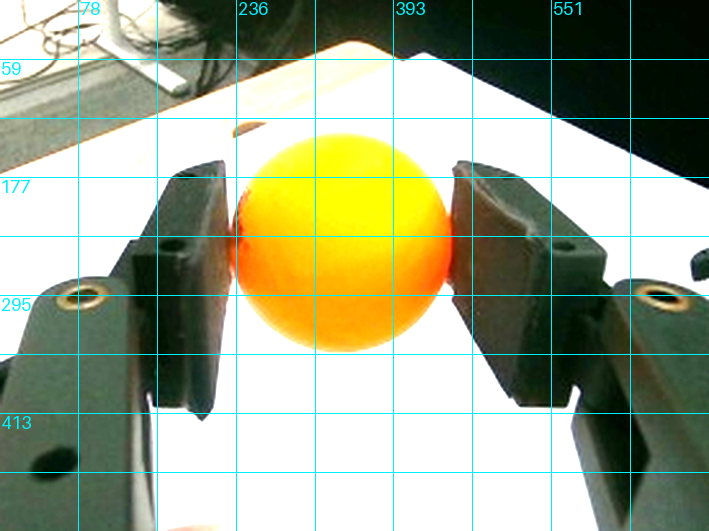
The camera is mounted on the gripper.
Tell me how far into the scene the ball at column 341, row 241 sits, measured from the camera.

Around 10.3cm

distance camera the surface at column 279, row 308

Around 11.1cm

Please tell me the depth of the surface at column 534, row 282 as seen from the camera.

Around 8.6cm

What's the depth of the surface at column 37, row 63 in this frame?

Around 179.6cm

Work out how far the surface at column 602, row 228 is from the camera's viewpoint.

Around 48.2cm

